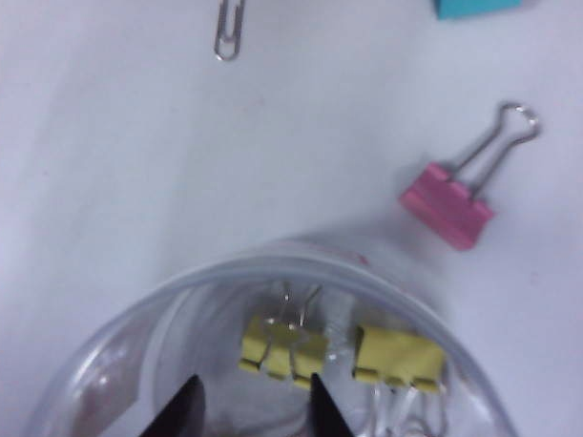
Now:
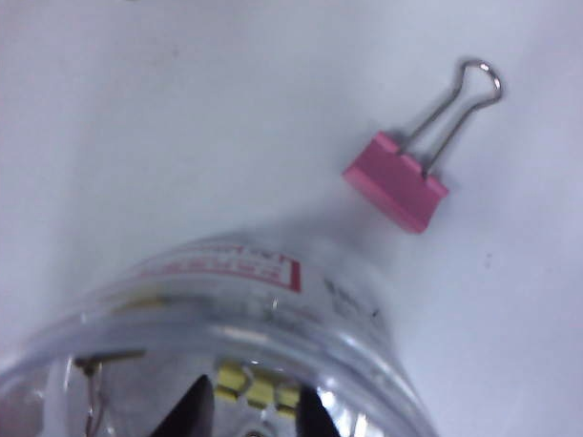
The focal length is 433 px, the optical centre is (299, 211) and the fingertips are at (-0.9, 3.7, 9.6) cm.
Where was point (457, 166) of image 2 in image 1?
[501, 191]
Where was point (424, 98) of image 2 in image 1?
[469, 134]
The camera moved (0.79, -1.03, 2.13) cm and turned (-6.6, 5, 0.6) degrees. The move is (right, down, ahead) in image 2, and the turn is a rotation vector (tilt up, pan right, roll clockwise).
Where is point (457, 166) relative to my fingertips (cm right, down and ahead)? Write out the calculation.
In image 1: (501, 191)
Lens distortion: small
With the camera's turn undone = (501, 191) rotated by (6.6, -5, -0.6) degrees = (458, 140)
Shift in y = 140 - 166 = -26 px
Pixels from centre = 140 - 211 = -71 px
Depth = (focal length * move down - pixels from centre * move ahead) / shift = (433 * (-1.03) - (-71) * 2.13) / (-26) = (-445.99 - (-151.23)) / (-26) = -294.76 / (-26) = 11.3 cm
Right of the camera = (x - centre x) * depth / focal length = (457 - 299) * 11.3 / 433 = 4.1 cm
Down from the camera = (y - centre y) * depth / focal length = (166 - 211) * 11.3 / 433 = -1.2 cm
From the fingertips = (right, down, depth) - fingertips = (4.1, -1.2, 11.3) - (-0.9, 3.7, 9.6) = (5.0, -4.9, 1.7) cm
Would closing now pinch that exact spot? no
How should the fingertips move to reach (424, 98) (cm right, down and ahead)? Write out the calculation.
In image 1: (469, 134)
Lens distortion: small
With the camera's turn undone = (469, 134) rotated by (6.6, -5, -0.6) degrees = (430, 83)
Shift in y = 83 - 98 = -15 px
Pixels from centre = 83 - 211 = -128 px
Depth = (focal length * move down - pixels from centre * move ahead) / shift = (433 * (-1.03) - (-128) * 2.13) / (-15) = (-445.99 - (-272.64)) / (-15) = -173.35 / (-15) = 11.6 cm
Right of the camera = (x - centre x) * depth / focal length = (424 - 299) * 11.6 / 433 = 3.3 cm
Down from the camera = (y - centre y) * depth / focal length = (98 - 211) * 11.6 / 433 = -3.0 cm
From the fingertips = (right, down, depth) - fingertips = (3.3, -3.0, 11.6) - (-0.9, 3.7, 9.6) = (4.2, -6.7, 2.0) cm
Would closing now pinch that exact spot? no
